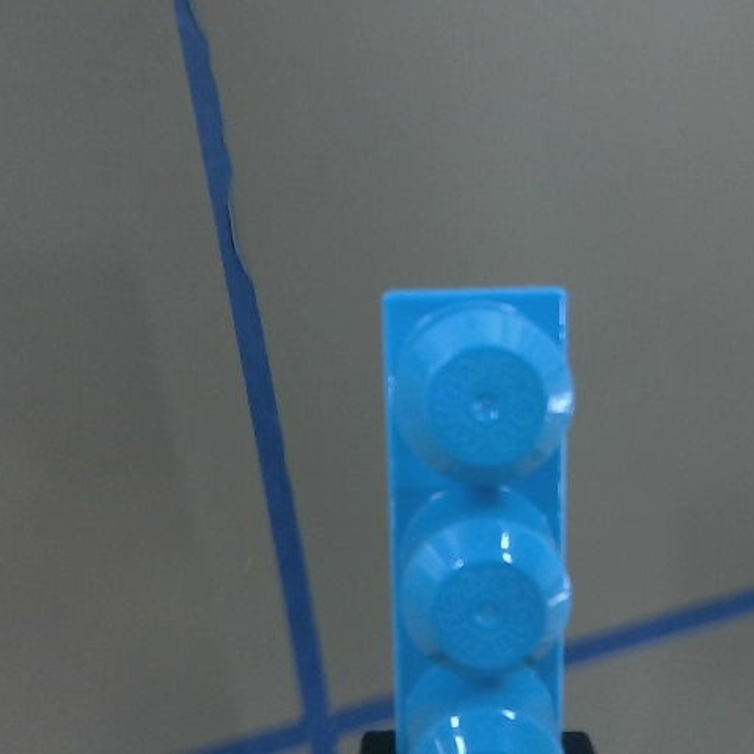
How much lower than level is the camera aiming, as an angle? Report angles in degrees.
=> 82
